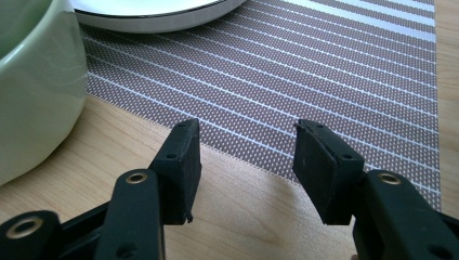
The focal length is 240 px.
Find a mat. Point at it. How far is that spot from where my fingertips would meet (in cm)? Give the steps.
Where the fingertips would meet: at (247, 143), depth ≈ 11.2 cm
Mat: at (303, 69), depth ≈ 15.7 cm
Forward = object depth - fingertip depth = 15.7 - 11.2 = 4.5 cm
Right of the fingertips ≈ 4.1 cm
Down from the fingertips ≈ -4.7 cm
Total distance = √(forward² + right² + down²) = √(4.5² + 4.1² + (-4.7)²) = 7.7 cm
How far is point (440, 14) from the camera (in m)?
0.197
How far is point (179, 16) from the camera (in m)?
0.133
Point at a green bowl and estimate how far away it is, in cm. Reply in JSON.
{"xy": [33, 81], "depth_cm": 7.5}
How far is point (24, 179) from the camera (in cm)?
11.2
